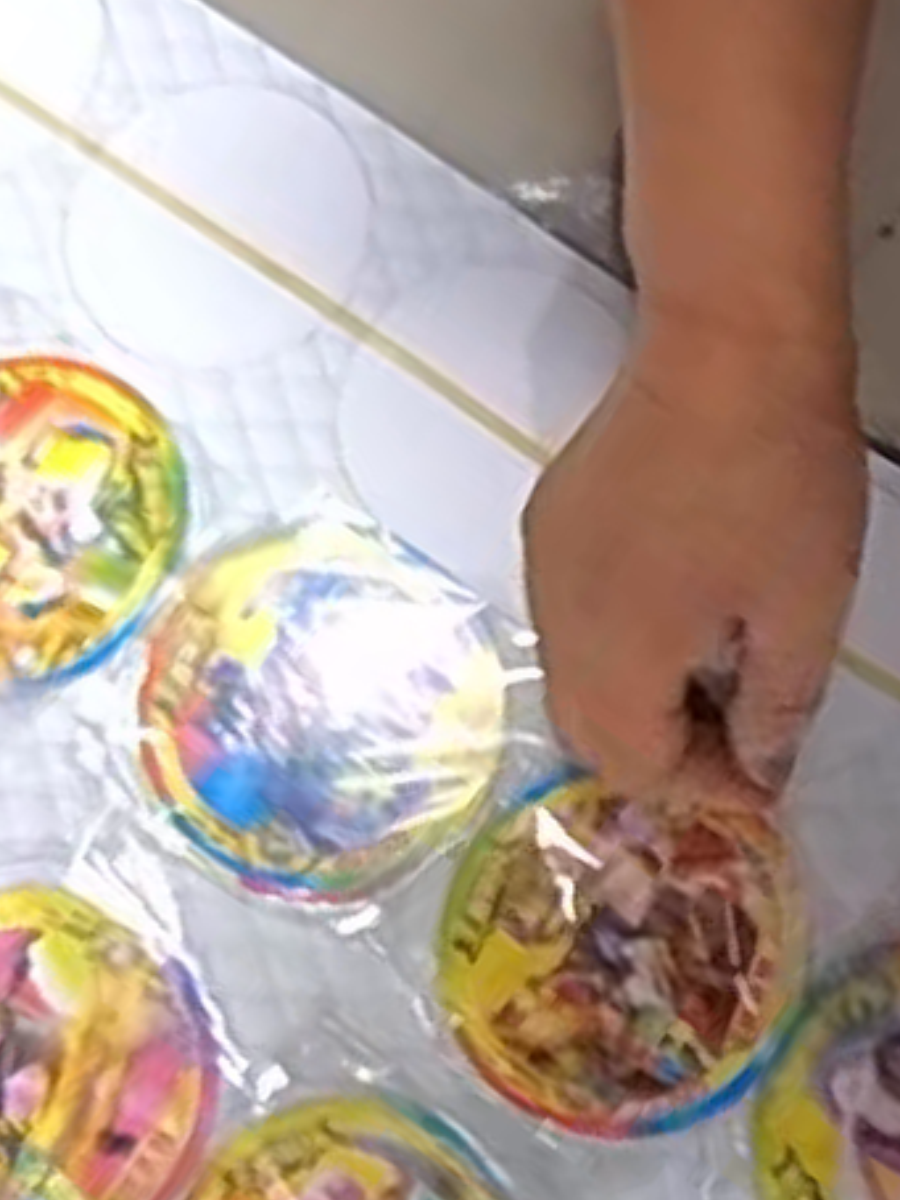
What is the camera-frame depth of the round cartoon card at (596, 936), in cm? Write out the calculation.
Opposite edges: (436, 958), (803, 958)
Actual size parallel to the image plane ~ 9.7 cm
Size in pixels = 803 - 436 = 367 px
Focal length ~ 1880 px
Depth = focal length * actual size / size in pixels = 1880 * 9.7 / 367 = 49.7 cm
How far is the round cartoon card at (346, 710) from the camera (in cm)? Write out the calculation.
Opposite edges: (320, 515), (320, 906)
Actual size parallel to the image plane ~ 10.5 cm
Size in pixels = 906 - 515 = 391 px
Depth = focal length * actual size / size in pixels = 1880 * 10.5 / 391 = 50.5 cm
